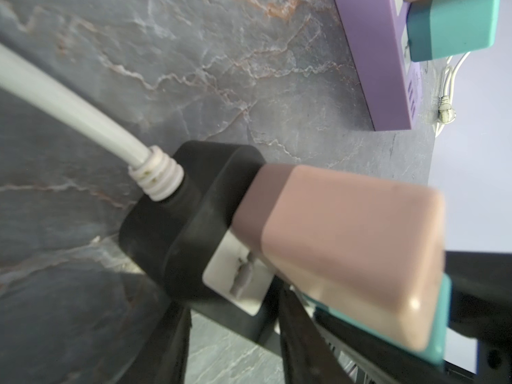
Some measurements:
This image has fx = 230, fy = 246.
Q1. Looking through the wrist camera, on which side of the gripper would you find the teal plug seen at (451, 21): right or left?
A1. right

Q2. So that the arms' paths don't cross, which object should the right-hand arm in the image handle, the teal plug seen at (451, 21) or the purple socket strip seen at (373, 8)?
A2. the teal plug

